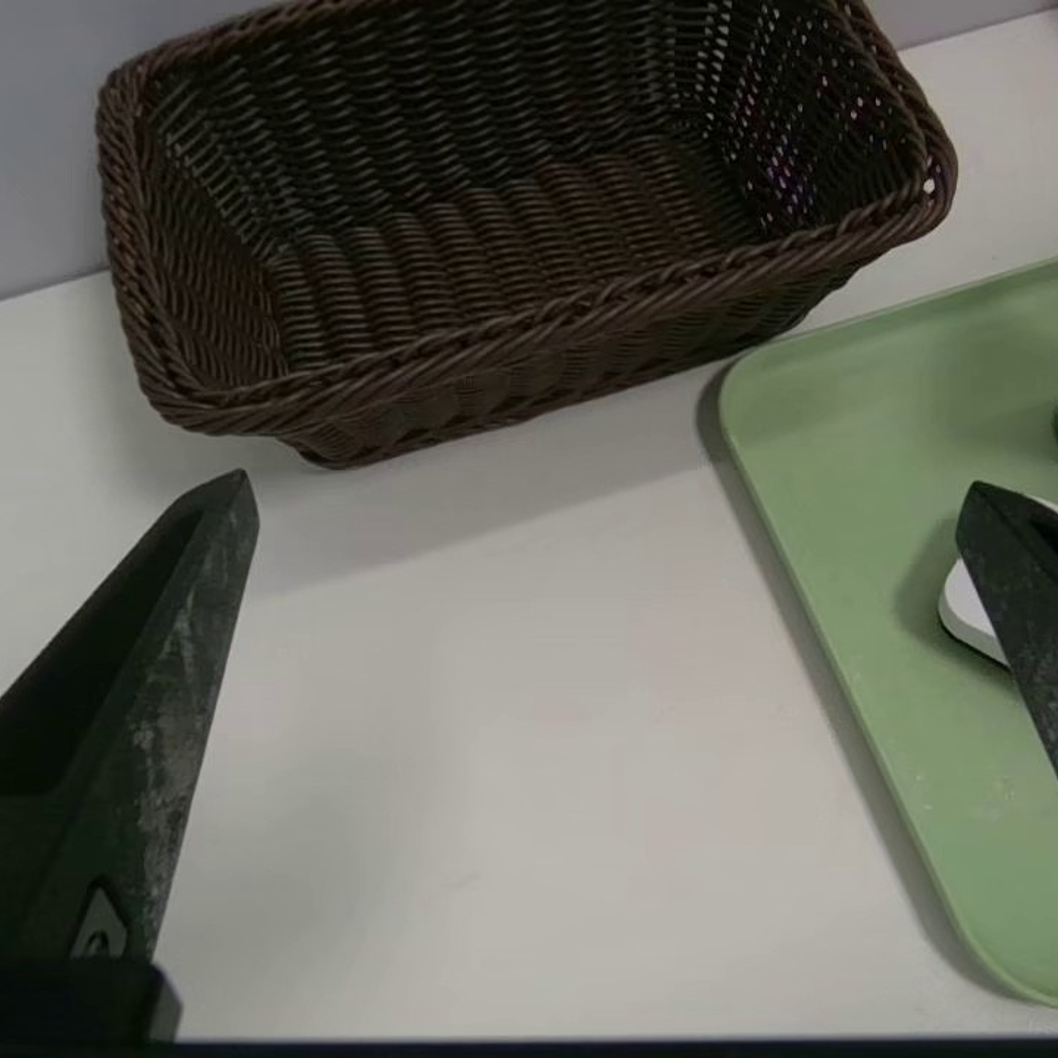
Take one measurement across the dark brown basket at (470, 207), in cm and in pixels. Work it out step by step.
Real span ≈ 29.7 cm
Opposite edges: (117, 290), (906, 75)
Span in the image = √((906 − 117)² + (290 − 75)²) = 818 px
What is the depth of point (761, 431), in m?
0.398
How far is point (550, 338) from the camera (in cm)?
31.2
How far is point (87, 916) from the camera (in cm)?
7.2
